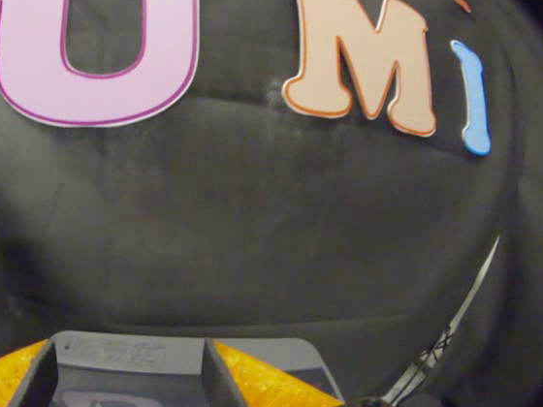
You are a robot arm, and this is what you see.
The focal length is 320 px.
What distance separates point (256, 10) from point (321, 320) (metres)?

0.506 m.

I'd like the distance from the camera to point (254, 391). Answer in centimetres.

9.9 cm.

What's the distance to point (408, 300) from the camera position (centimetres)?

56.6 cm.

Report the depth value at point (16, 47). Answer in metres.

0.235 m.

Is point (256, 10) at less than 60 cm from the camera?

Yep.

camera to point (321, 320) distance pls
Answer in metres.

0.486 m.

